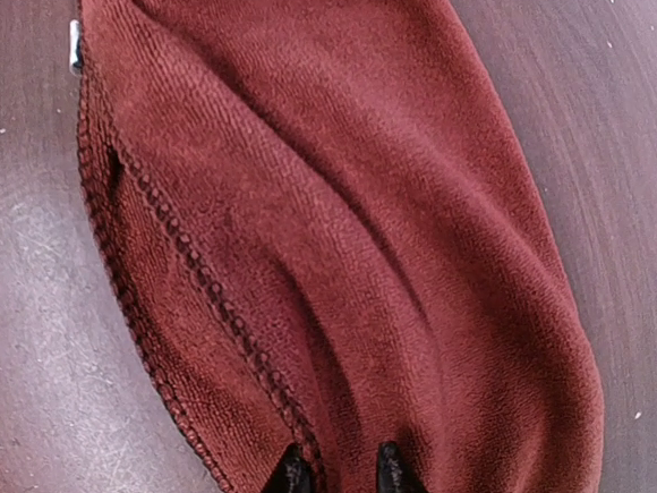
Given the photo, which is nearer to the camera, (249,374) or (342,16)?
(249,374)

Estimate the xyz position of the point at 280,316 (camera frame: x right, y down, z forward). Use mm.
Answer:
(-12, 18, 96)

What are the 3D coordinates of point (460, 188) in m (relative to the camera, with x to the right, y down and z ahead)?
(0.038, -0.017, 0.106)

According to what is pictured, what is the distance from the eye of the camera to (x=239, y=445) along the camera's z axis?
3.75 inches

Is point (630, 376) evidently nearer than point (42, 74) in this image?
No

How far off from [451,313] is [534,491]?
0.081 meters

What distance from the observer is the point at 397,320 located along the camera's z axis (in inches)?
3.88

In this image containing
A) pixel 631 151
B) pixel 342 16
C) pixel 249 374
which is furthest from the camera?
pixel 631 151

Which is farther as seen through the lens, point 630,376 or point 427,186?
point 630,376

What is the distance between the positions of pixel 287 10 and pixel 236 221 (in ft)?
0.253

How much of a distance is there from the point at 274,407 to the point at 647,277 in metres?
0.177

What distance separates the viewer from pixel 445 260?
11.2cm

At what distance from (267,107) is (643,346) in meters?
0.193

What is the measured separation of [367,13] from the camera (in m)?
0.118

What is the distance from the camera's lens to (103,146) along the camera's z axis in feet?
0.319

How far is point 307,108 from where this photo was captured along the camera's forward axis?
0.108m

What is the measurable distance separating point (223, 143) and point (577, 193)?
0.137m

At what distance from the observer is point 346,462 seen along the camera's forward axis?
96mm

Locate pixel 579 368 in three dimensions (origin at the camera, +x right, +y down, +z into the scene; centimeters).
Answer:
(8.2, 4.0, 10.3)

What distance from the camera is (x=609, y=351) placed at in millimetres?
131

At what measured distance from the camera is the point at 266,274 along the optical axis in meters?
0.098

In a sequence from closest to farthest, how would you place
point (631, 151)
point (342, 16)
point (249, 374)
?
point (249, 374), point (342, 16), point (631, 151)

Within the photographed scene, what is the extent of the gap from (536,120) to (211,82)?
0.407 feet
